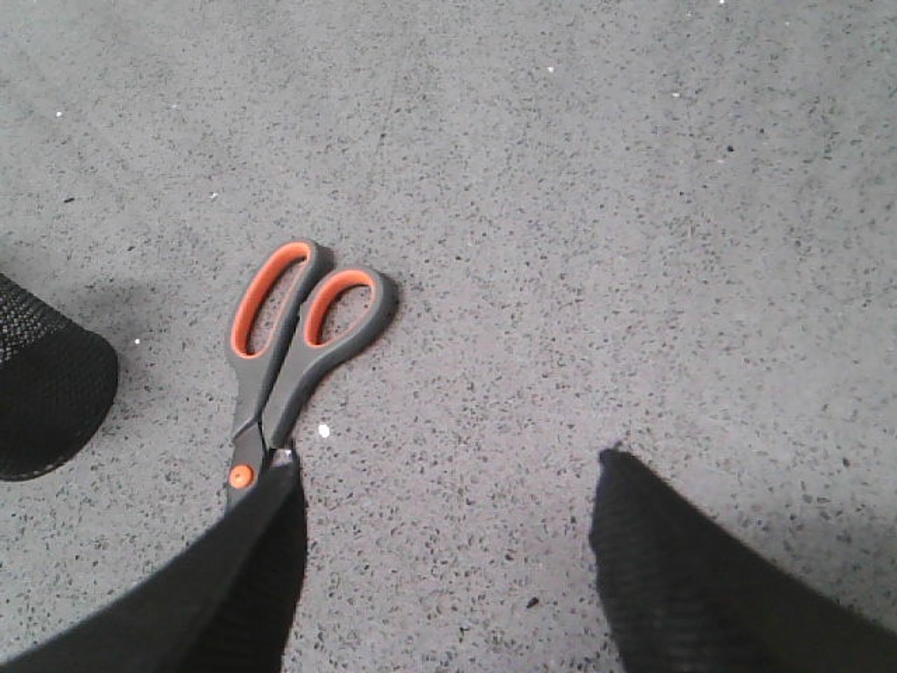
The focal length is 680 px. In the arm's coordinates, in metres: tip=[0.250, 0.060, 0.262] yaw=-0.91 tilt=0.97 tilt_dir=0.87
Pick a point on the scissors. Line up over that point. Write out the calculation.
Scissors: at (281, 352)
Going straight down, the gripper lands at: (586, 638)
Error right in the image ≈ -0.120 m
Error up in the image ≈ 0.126 m
Image right, in the arm's axes = (cos(yaw), sin(yaw)) = (cos(-0.91), sin(-0.91)) = (0.614, -0.790)
Image up, in the arm's axes = (-sin(yaw), cos(yaw)) = (0.790, 0.614)
Move = error right × image right + error up × image up = -0.120 × (0.614, -0.790) + 0.126 × (0.790, 0.614) = (0.026, 0.172) m
New position = tip + move = (0.250, 0.060) + (0.026, 0.172) = (0.276, 0.232) m
Distance to move = √(0.026² + 0.172²) = 0.174 m
Lined up already (within 0.02 m)? 0.174 ≥ 0.02, so no
